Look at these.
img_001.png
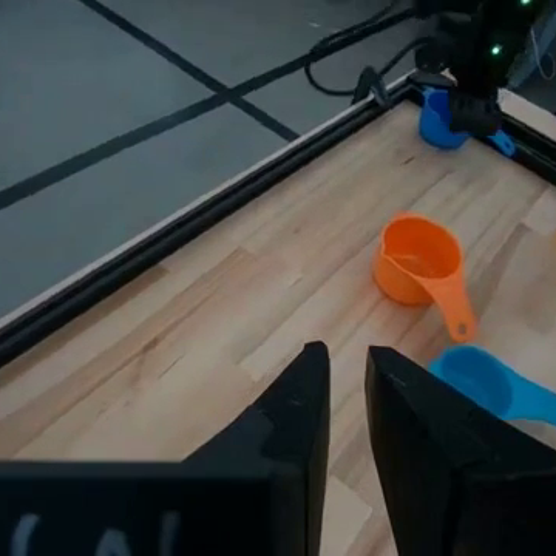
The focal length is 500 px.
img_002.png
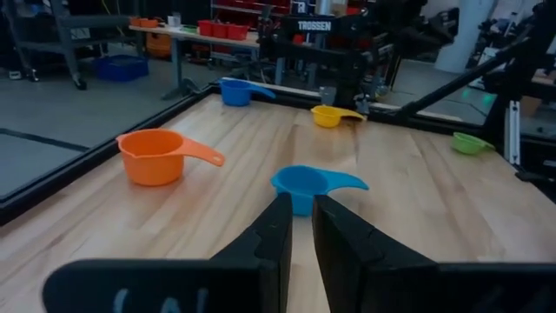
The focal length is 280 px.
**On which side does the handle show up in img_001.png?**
Right

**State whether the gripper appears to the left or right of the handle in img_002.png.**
Right

